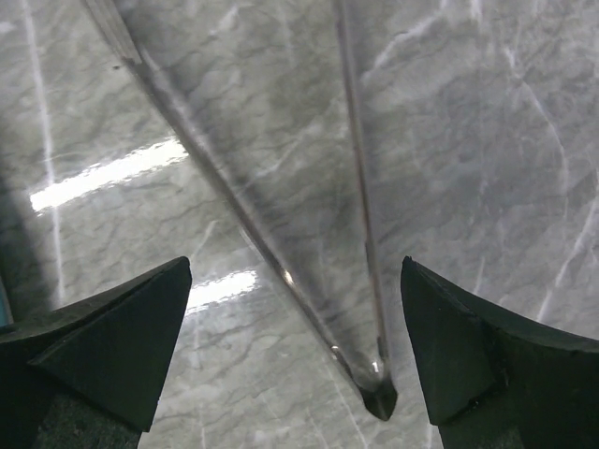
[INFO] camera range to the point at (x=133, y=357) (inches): 4
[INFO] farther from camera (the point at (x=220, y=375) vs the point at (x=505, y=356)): point at (x=220, y=375)
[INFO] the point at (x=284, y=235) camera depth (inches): 8
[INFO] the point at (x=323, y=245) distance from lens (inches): 8
